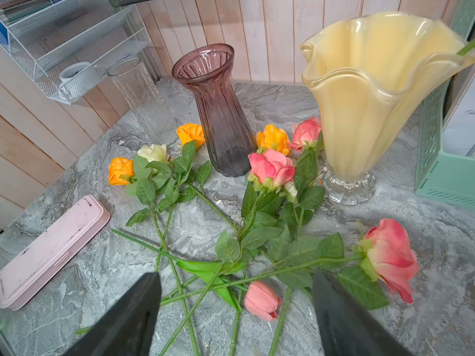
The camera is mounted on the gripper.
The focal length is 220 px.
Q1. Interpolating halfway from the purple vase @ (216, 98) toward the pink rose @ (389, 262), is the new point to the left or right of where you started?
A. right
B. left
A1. A

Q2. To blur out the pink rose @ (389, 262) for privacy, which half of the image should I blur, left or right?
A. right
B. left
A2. A

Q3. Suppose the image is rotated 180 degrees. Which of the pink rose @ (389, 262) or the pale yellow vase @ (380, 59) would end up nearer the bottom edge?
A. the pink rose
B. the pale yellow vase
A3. B

